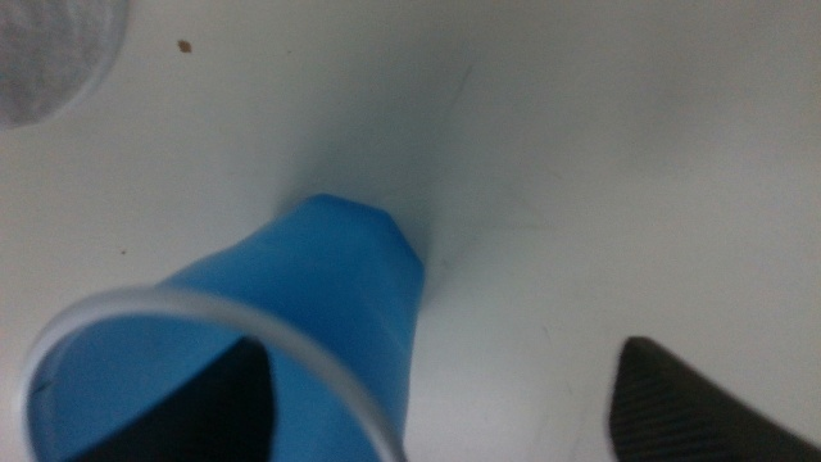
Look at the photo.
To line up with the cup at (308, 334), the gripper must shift left.
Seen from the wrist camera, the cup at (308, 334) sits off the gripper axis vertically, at 11 millimeters up.
